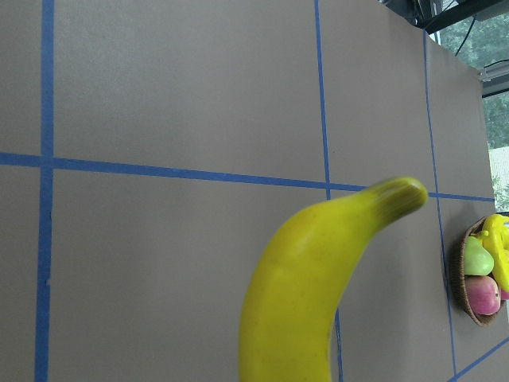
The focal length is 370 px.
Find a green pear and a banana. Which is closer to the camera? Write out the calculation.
Green pear: pixel (479, 263), depth ≈ 77.0 cm
Banana: pixel (308, 262), depth ≈ 14.3 cm
Compare the depths: 14.3 < 77.0
Closer: banana
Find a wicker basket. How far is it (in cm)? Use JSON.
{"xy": [456, 270], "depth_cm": 80.1}
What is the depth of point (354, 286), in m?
0.59
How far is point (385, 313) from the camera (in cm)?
64.0
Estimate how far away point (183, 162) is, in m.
0.41
